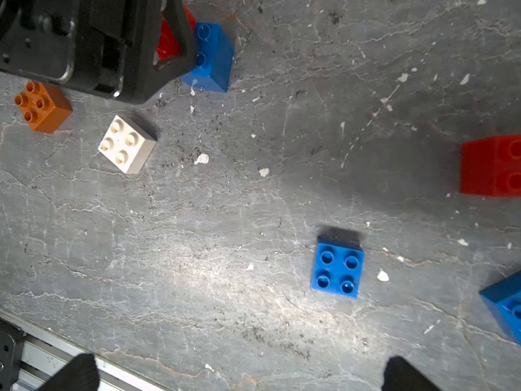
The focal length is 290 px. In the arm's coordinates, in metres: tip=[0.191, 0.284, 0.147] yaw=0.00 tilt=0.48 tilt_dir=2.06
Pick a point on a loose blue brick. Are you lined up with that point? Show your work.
Loose blue brick: at (337, 267)
Going straight down, the gripper lands at: (288, 264)
Gap right in the picture ≈ 0.036 m
Gap up in the picture ≈ 0.005 m
Picture right, in the arm's axes = (cos(yaw), sin(yaw)) = (cos(0.00), sin(0.00)) = (1.000, 0.000)
Picture up, in the arm's axes = (-sin(yaw), cos(yaw)) = (0.000, 1.000)
Move = gap right * picture right + gap up * picture up = 0.036 * (1.000, 0.000) + 0.005 * (0.000, 1.000) = (0.036, 0.005) m
Goal = tip + move = (0.191, 0.284) + (0.036, 0.005) = (0.227, 0.289) m
Length of the move = sqrt(0.036^2 + 0.005^2) = 0.036 m
Lined up (within 0.02 m)? 0.036 >= 0.02, so no
